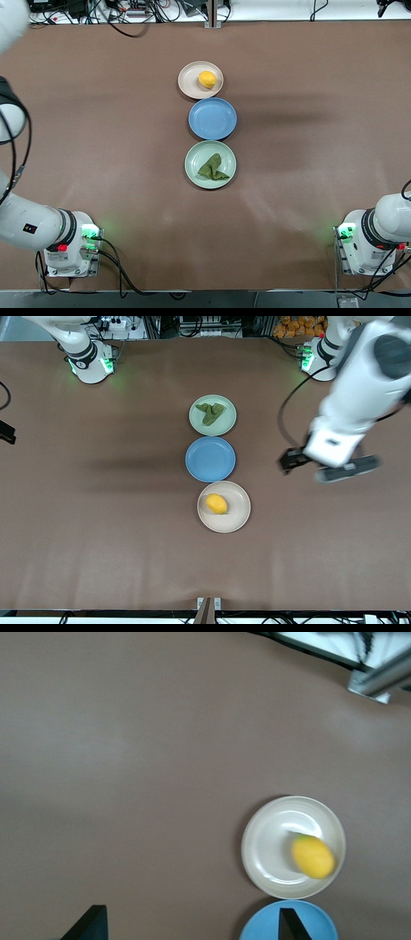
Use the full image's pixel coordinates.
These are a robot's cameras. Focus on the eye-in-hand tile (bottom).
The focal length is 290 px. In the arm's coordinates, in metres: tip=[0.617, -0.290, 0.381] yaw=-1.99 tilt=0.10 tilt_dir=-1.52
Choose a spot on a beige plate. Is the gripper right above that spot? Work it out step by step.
Beige plate: at (270, 853)
Going straight down, the gripper lands at: (189, 836)
Error right in the picture ≈ 0.153 m
Error up in the picture ≈ -0.039 m
Picture right, in the arm's axes = (cos(yaw), sin(yaw)) = (cos(-1.99), sin(-1.99)) = (-0.407, -0.913)
Picture up, in the arm's axes = (-sin(yaw), cos(yaw)) = (0.913, -0.407)
Move = error right × picture right + error up × picture up = 0.153 × (-0.407, -0.913) + (-0.039) × (0.913, -0.407) = (-0.098, -0.124) m
Goal = tip + move = (0.617, -0.290) + (-0.098, -0.124) = (0.519, -0.414) m
Length of the move = √((-0.098)² + (-0.124)²) = 0.158 m
Lined up (within 0.02 m)? 0.158 ≥ 0.02, so no
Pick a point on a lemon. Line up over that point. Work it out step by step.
Lemon: at (313, 856)
Going straight down, the gripper lands at: (189, 836)
Error right in the picture ≈ 0.216 m
Error up in the picture ≈ -0.036 m
Picture right, in the arm's axes = (cos(yaw), sin(yaw)) = (cos(-1.99), sin(-1.99)) = (-0.407, -0.913)
Picture up, in the arm's axes = (-sin(yaw), cos(yaw)) = (0.913, -0.407)
Move = error right × picture right + error up × picture up = 0.216 × (-0.407, -0.913) + (-0.036) × (0.913, -0.407) = (-0.121, -0.183) m
Goal = tip + move = (0.617, -0.290) + (-0.121, -0.183) = (0.496, -0.473) m
Length of the move = √((-0.121)² + (-0.183)²) = 0.219 m
Lined up before moving (within 0.02 m)? 0.219 ≥ 0.02, so no
